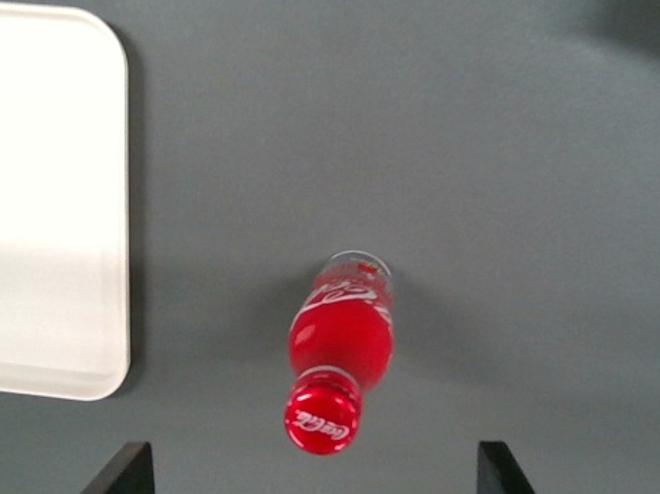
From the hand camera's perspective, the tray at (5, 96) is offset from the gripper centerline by 14cm up.
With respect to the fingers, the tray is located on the left.
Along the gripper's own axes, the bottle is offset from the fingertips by 1cm right, 1cm up and 9cm forward.
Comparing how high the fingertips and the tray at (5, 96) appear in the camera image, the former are lower.
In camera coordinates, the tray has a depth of 37cm.
